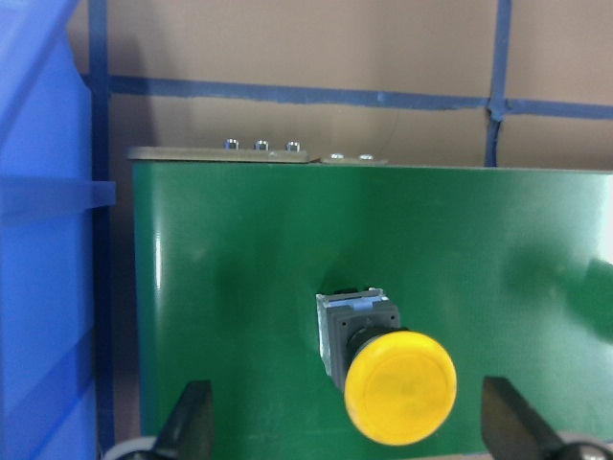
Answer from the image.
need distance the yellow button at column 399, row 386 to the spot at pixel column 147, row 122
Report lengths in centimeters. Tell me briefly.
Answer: Roughly 20.0 centimeters in a straight line.
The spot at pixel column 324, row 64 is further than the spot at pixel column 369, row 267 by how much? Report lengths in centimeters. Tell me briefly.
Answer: Looks like 5.7 centimeters.
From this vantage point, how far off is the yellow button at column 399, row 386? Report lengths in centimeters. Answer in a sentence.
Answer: It's about 15.4 centimeters away.
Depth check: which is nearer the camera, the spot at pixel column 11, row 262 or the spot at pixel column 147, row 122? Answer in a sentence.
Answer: The spot at pixel column 11, row 262 is nearer the lens.
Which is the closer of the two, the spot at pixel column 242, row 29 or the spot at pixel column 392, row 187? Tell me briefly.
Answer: Looks like the spot at pixel column 392, row 187.
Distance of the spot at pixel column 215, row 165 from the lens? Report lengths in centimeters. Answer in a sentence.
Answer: The camera is 19.7 centimeters from the spot at pixel column 215, row 165.
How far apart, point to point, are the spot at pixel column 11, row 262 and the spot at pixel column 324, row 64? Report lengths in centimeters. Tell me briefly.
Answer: Close to 19.8 centimeters.
